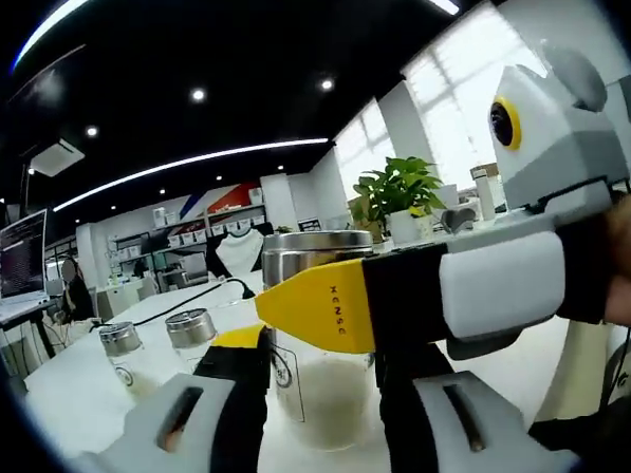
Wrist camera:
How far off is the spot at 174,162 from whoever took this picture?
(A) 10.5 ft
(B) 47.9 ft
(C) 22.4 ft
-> (A) 10.5 ft
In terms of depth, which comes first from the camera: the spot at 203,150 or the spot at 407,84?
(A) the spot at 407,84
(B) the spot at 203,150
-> (A) the spot at 407,84
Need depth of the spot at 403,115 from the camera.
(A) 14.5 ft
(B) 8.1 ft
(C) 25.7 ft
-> (B) 8.1 ft
